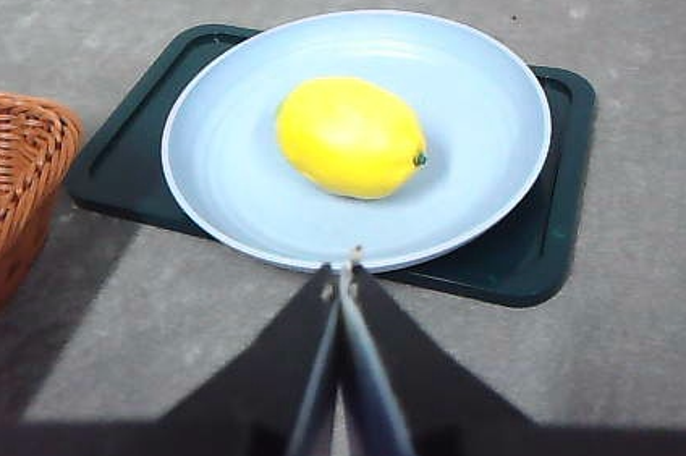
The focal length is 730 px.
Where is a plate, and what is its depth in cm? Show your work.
Position in the image: (478, 99)
Edges: (162, 140), (547, 140)
Apparent span = 547 − 162 = 385 px
Actual span ≈ 19.4 cm
Distance from the camera = focal length × actual span ÷ apparent span = 730 × 19.4 ÷ 385 = 36.8 cm
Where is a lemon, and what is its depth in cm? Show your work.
Position in the image: (351, 136)
Edges: (299, 84), (401, 185)
Apparent span = √((401 − 299)² + (185 − 84)²) = 144 px
Actual span ≈ 6.9 cm
Distance from the camera = focal length × actual span ÷ apparent span = 730 × 6.9 ÷ 144 = 35.0 cm
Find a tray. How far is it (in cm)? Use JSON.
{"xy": [516, 264], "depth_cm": 33.1}
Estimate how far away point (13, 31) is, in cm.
53.1
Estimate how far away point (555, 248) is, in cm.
33.5
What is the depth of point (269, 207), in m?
0.368
